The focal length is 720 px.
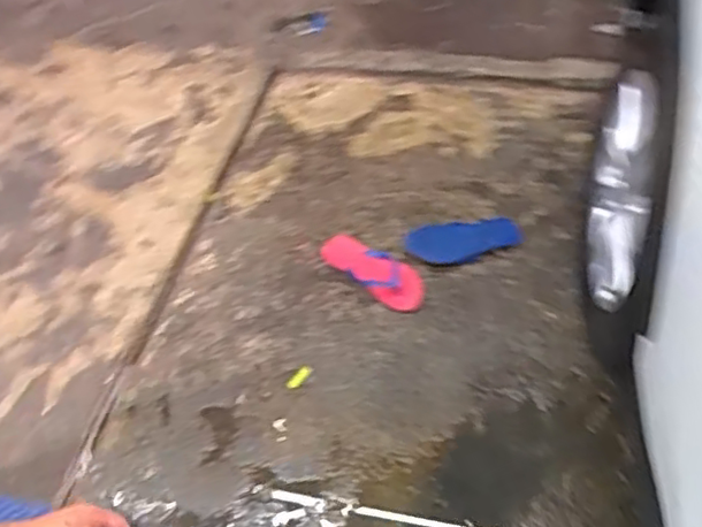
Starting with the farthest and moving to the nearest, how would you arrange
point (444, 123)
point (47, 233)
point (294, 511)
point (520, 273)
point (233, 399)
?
1. point (444, 123)
2. point (47, 233)
3. point (520, 273)
4. point (233, 399)
5. point (294, 511)

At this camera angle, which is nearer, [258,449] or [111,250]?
[258,449]

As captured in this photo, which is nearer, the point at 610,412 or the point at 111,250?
the point at 610,412

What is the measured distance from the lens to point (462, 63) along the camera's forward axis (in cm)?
246.8

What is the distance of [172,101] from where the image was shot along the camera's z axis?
239.7 cm

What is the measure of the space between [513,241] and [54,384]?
1.194m

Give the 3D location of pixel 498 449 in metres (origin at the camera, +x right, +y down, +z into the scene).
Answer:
(0.321, 0.404, 1.561)

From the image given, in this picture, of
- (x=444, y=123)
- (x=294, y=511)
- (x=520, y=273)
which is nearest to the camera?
(x=294, y=511)

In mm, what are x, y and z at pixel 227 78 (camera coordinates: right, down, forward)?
(-446, -666, 2590)

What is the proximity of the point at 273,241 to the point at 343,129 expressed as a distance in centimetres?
51.4

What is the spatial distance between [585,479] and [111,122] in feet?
6.011

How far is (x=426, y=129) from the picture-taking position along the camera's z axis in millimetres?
2388

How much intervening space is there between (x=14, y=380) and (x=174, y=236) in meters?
0.560

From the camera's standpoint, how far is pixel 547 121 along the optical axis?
7.463 feet

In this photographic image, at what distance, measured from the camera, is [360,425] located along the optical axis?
60.67 inches

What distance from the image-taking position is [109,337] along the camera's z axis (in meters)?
1.776

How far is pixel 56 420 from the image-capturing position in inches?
65.61

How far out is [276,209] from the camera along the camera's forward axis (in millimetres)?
2069

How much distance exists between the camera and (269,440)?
1.551 meters

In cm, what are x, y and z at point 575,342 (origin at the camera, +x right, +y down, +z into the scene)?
(51.9, 18.2, 165.7)

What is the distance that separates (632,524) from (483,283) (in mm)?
640

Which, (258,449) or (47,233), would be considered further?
(47,233)

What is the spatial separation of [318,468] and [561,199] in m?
1.019
